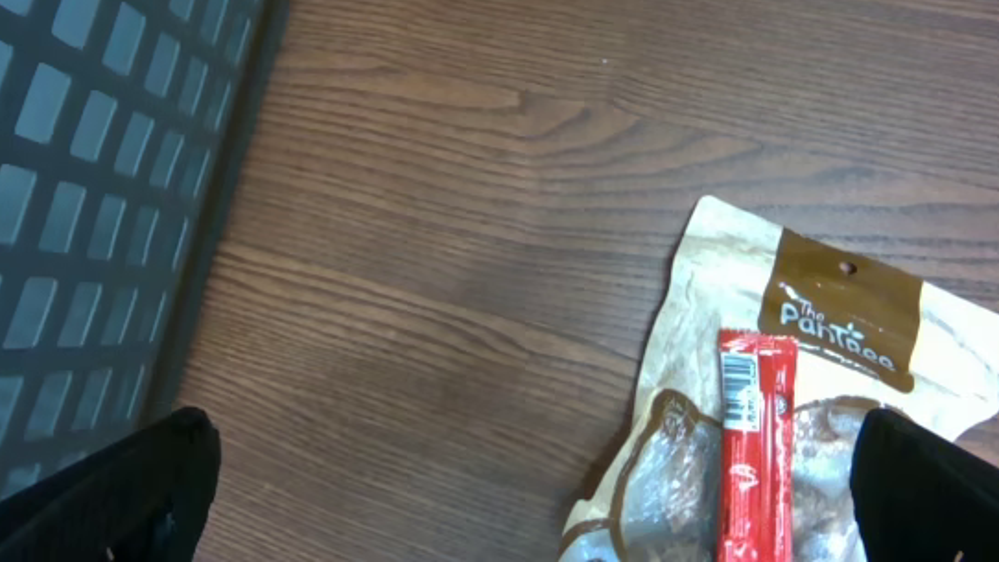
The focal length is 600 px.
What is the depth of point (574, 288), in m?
0.31
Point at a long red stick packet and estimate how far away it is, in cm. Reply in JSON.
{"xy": [756, 356], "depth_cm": 26.4}
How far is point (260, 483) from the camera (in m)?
0.32
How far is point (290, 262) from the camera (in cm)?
33.7
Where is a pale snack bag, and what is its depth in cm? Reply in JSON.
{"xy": [904, 349], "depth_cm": 26.8}
